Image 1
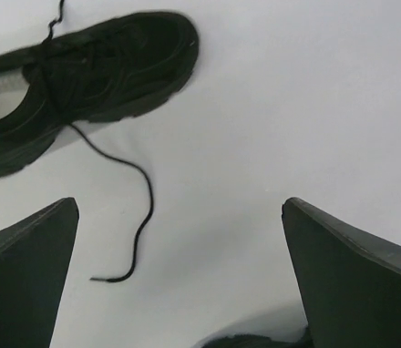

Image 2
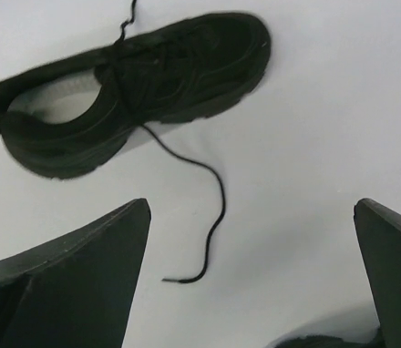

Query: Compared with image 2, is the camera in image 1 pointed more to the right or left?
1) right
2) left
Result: 1
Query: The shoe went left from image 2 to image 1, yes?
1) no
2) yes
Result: 2
